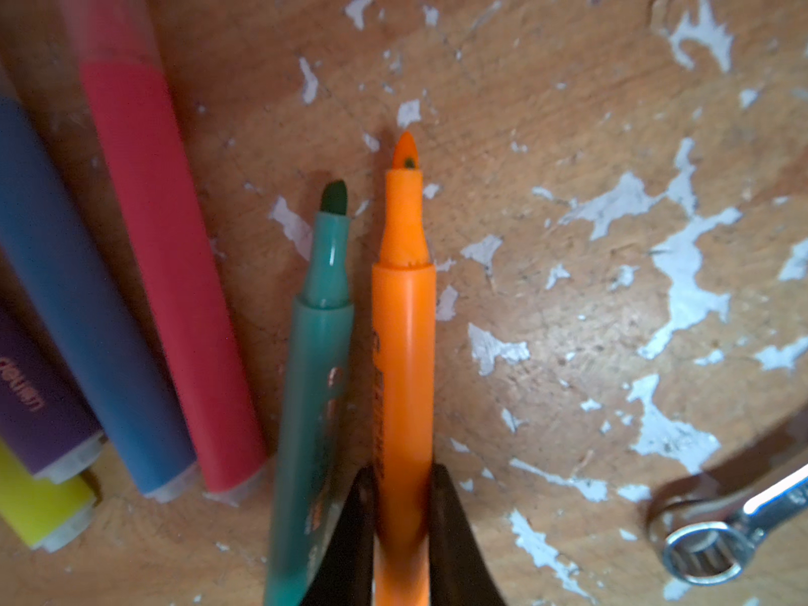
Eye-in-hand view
If a laser pointer's dot moved from the uncapped green pen at (322, 367) to the pink pen at (166, 263) on a screen displaying this picture, would it travel right or left? Left.
For the quickest grab of the pink pen at (166, 263), should the gripper parked at the left or right edge of the picture be used? Left.
To crop the pink pen at (166, 263) out of the photo while keeping the uncapped green pen at (322, 367), which edge should you trim from: top or bottom? Top.
